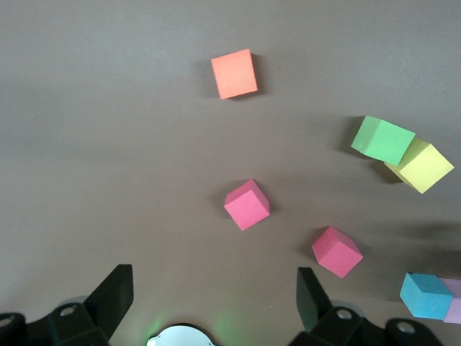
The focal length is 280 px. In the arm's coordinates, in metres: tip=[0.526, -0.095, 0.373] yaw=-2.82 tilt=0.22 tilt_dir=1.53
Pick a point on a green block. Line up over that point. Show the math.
Green block: at (383, 140)
Going straight down, the gripper lands at: (242, 151)
Gap right in the image ≈ 0.228 m
Gap up in the image ≈ 0.029 m
Image right, in the arm's axes = (cos(yaw), sin(yaw)) = (cos(-2.82), sin(-2.82)) = (-0.949, -0.316)
Image up, in the arm's axes = (-sin(yaw), cos(yaw)) = (0.316, -0.949)
Move = gap right × image right + gap up × image up = 0.228 × (-0.949, -0.316) + 0.029 × (0.316, -0.949) = (-0.207, -0.100) m
Goal = tip + move = (0.526, -0.095) + (-0.207, -0.100) = (0.319, -0.195) m
Length of the move = √((-0.207)² + (-0.100)²) = 0.230 m
Lined up already (within 0.02 m)? 0.230 ≥ 0.02, so no
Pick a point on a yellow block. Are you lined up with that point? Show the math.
Yellow block: at (423, 166)
Going straight down, the gripper lands at: (242, 151)
Gap right in the image ≈ 0.298 m
Gap up in the image ≈ -0.012 m
Image right, in the arm's axes = (cos(yaw), sin(yaw)) = (cos(-2.82), sin(-2.82)) = (-0.949, -0.316)
Image up, in the arm's axes = (-sin(yaw), cos(yaw)) = (0.316, -0.949)
Move = gap right × image right + gap up × image up = 0.298 × (-0.949, -0.316) + (-0.012) × (0.316, -0.949) = (-0.287, -0.083) m
Goal = tip + move = (0.526, -0.095) + (-0.287, -0.083) = (0.239, -0.178) m
Length of the move = √((-0.287)² + (-0.083)²) = 0.299 m
Lined up (within 0.02 m)? 0.299 ≥ 0.02, so no
